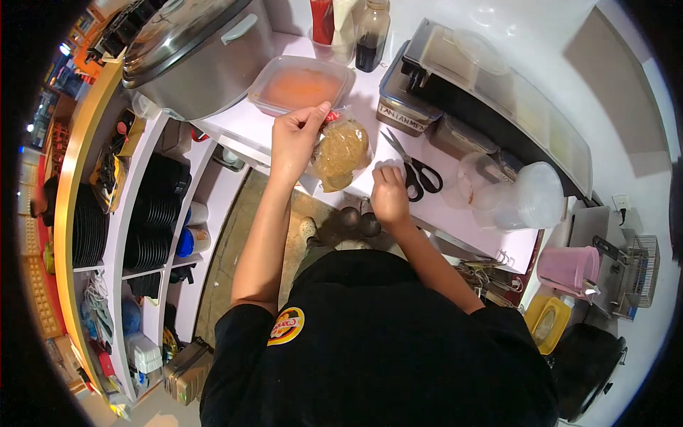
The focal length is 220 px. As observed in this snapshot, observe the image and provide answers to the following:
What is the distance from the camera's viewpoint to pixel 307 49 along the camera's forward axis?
499 mm

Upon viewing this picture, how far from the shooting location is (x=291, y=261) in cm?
126.0

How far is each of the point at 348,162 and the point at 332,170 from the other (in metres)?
0.026

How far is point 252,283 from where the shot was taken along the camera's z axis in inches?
11.53

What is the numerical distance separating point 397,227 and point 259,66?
0.492m

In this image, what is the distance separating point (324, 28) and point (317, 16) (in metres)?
0.043

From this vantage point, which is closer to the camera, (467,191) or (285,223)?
(285,223)

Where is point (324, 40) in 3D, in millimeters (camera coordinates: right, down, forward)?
(-58, -373, 374)

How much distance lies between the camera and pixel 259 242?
28.5 centimetres

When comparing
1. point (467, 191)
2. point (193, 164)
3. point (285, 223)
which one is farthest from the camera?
point (193, 164)

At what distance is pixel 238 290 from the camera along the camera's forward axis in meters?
0.296

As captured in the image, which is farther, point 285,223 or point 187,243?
point 187,243

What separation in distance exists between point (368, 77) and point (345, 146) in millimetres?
305

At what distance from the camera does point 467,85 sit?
0.838ft

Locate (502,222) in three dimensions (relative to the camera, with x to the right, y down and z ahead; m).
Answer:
(0.333, 0.029, 0.396)

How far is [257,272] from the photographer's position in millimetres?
292

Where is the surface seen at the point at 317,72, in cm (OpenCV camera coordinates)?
(-7.2, -29.2, 39.7)

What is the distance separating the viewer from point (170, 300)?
1037 mm

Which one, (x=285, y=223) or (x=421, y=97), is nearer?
(x=285, y=223)

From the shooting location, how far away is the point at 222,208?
1.145m

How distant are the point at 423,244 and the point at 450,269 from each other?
0.066 metres

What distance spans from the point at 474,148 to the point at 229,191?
1.219 meters

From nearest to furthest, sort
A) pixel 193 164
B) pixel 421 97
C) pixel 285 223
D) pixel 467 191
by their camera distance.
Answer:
1. pixel 285 223
2. pixel 421 97
3. pixel 467 191
4. pixel 193 164
